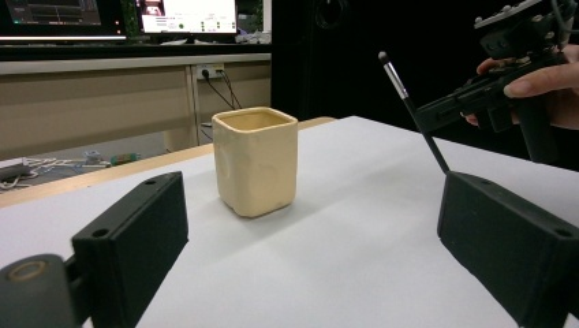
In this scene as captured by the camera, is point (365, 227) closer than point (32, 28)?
Yes

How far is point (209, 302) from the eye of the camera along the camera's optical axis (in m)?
0.240

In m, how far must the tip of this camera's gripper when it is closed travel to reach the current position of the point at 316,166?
0.377

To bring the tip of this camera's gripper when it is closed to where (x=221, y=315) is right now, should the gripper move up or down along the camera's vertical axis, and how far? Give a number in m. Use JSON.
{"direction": "down", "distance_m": 0.110}

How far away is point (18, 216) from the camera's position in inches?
13.24

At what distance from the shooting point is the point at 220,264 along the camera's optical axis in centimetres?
27.9

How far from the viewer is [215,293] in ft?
0.814

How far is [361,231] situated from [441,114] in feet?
0.494

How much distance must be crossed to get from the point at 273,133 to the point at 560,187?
45.0 centimetres

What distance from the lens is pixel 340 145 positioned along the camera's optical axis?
57.6 centimetres

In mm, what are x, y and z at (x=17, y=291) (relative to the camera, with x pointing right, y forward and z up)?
(-44, 48, -21)

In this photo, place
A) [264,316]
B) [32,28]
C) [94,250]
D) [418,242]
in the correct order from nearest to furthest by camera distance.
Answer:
[94,250]
[264,316]
[418,242]
[32,28]

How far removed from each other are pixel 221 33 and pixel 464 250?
1629mm

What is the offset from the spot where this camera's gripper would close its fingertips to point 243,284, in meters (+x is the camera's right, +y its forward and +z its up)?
(-0.049, 0.144, -0.098)

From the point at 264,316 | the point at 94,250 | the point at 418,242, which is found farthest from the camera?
the point at 418,242

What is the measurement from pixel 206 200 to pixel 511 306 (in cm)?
35.1

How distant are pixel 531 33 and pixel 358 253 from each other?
265 millimetres

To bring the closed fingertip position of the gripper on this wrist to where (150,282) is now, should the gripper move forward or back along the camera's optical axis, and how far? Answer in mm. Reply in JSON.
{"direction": "back", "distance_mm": 41}

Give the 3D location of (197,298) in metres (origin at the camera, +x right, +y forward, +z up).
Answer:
(-0.076, 0.243, -0.111)

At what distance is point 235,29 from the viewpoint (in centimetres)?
151.9

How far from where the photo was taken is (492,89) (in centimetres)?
27.9

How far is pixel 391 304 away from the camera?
9.59 inches

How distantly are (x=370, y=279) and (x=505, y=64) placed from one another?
26.0 centimetres

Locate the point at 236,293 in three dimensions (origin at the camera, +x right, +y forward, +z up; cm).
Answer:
(-4.4, 24.9, -10.9)

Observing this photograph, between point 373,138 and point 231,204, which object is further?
point 373,138

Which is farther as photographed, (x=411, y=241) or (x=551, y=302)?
(x=411, y=241)

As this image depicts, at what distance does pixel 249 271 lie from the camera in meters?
0.272
